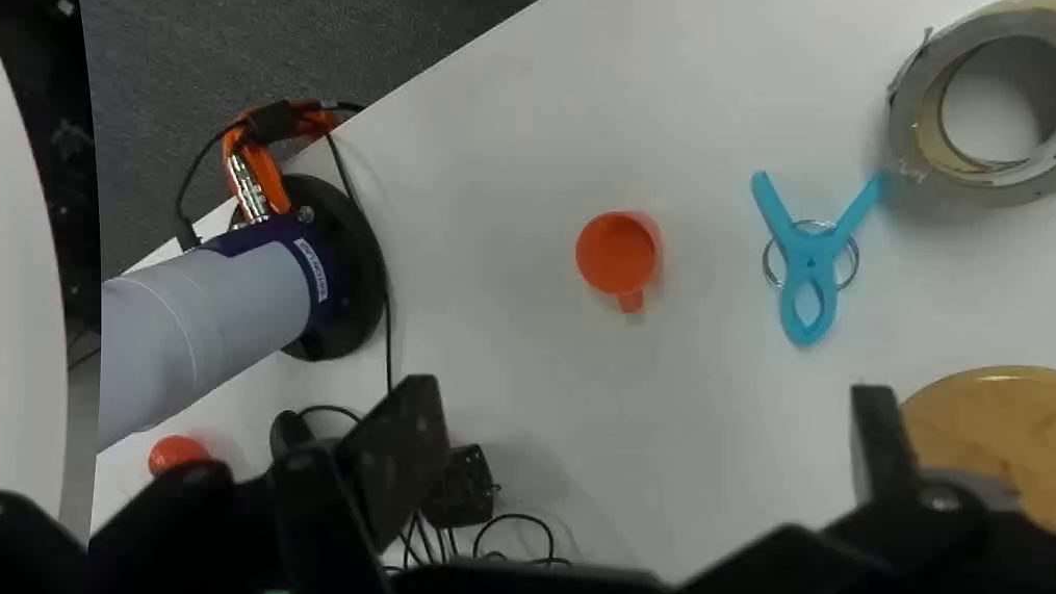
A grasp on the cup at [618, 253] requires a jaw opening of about 58 millimeters.
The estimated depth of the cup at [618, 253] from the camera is 524 millimeters.
